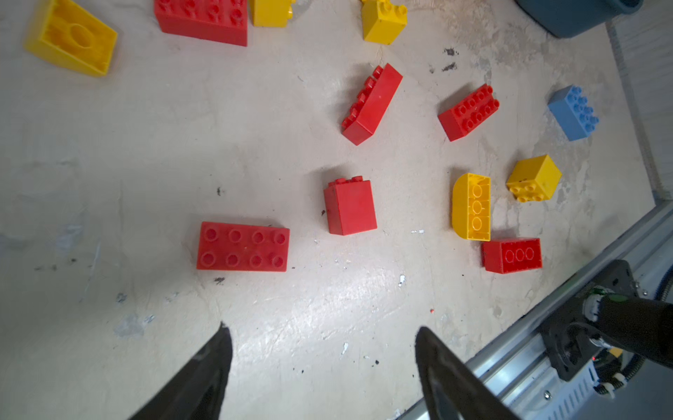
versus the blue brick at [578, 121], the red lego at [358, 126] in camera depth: closer
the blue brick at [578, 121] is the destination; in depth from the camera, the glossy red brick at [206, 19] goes farther
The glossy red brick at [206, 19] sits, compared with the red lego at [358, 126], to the left in the photo.
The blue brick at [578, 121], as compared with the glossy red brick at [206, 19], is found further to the right in the image.
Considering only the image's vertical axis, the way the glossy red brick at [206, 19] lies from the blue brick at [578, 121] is up.
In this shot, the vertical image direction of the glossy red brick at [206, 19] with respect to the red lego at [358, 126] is up.
